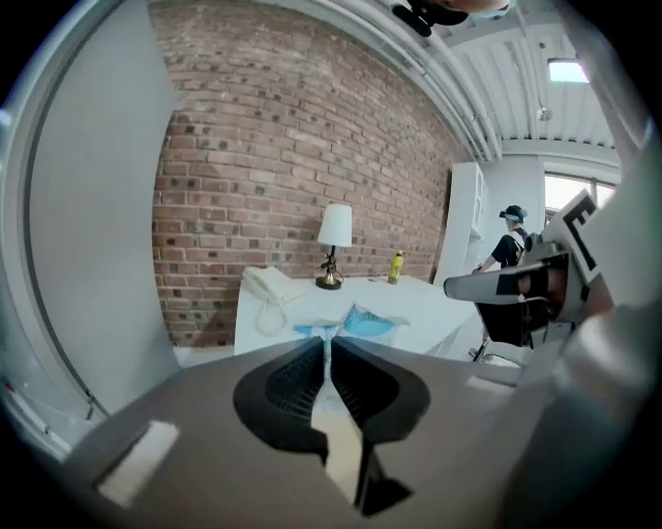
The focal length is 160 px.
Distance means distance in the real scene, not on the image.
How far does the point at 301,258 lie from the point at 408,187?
0.961 metres

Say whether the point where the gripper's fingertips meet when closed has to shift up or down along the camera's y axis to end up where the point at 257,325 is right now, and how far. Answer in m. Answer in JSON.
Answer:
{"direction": "down", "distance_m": 0.117}

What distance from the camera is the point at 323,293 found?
66.6cm

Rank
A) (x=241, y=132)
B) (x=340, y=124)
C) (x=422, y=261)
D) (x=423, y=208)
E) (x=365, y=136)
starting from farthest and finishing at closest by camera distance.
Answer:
(x=422, y=261)
(x=423, y=208)
(x=365, y=136)
(x=340, y=124)
(x=241, y=132)

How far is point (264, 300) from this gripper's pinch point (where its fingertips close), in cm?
47.8

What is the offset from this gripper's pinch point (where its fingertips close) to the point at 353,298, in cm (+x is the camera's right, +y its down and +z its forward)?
(10.0, 9.8, 55.7)

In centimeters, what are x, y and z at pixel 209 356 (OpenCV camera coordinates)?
(-63.2, 49.9, 63.7)

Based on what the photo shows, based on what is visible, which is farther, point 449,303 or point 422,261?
point 422,261

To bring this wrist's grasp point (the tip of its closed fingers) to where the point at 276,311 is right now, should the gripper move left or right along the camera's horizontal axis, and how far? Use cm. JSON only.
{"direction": "left", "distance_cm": 17.3}

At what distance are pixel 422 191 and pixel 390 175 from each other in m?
0.438

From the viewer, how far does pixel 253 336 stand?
0.345 meters

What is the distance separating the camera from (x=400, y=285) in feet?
3.082

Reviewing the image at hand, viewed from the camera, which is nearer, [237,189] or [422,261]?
[237,189]

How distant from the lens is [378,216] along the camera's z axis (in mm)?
965

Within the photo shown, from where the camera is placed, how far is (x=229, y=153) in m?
0.502

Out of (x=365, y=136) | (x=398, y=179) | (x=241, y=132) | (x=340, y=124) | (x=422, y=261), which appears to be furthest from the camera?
(x=422, y=261)

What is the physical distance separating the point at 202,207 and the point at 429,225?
168.6 cm

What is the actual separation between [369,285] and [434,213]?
3.667 feet

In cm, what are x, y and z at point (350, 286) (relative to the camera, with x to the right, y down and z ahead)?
(11.3, 12.1, 80.2)

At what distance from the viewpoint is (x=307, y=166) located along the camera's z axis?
2.218 ft

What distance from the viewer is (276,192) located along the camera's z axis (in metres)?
0.646

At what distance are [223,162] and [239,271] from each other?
0.476 metres

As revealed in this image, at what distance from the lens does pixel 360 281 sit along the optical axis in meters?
0.912

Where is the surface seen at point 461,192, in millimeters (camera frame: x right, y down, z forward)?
(1338, -713, 1206)

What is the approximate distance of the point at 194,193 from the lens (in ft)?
1.592

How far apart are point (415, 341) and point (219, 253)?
0.805 m
